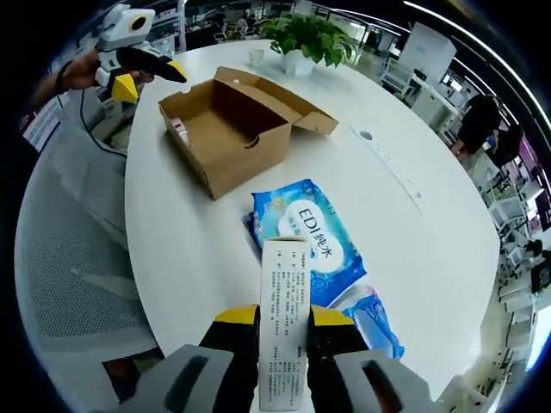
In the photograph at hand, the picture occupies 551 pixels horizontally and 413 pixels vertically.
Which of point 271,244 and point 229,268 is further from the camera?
point 229,268

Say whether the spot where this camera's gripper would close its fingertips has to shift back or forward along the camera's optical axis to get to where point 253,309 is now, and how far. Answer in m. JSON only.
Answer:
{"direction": "back", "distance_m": 0.036}

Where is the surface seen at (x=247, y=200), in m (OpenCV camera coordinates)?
(-0.060, -0.034, 0.295)

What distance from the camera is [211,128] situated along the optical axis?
0.361 m

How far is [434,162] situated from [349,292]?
1.967 feet

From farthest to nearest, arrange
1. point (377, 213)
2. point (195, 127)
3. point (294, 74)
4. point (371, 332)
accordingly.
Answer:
1. point (294, 74)
2. point (195, 127)
3. point (377, 213)
4. point (371, 332)

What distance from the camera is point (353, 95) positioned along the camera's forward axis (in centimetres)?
56.1

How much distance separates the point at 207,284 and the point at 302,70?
0.807m

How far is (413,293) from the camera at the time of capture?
0.841 feet

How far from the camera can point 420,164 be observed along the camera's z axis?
1.400 feet

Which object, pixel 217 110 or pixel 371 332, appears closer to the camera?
pixel 371 332

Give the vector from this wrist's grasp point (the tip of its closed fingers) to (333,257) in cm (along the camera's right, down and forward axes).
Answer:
(5.5, -0.6, 10.7)

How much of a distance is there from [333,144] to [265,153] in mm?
193

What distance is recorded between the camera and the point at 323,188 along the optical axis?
32.4cm

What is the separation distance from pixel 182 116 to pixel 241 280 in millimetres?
419

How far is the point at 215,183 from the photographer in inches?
9.83

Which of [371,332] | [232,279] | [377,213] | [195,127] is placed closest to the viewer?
[371,332]

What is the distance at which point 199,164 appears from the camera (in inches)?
9.19

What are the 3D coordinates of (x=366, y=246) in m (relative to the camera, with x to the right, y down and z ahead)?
(0.140, 0.043, 0.286)

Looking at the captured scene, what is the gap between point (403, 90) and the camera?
6.169ft

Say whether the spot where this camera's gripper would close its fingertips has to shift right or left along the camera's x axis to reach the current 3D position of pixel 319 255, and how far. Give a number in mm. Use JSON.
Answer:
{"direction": "right", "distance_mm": 36}

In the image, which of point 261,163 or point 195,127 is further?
point 195,127

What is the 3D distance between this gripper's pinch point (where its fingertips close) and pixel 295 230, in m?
0.122

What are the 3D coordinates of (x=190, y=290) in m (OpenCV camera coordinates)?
(-0.132, 0.099, 0.222)

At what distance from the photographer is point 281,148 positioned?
297mm

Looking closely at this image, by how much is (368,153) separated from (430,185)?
0.732 feet
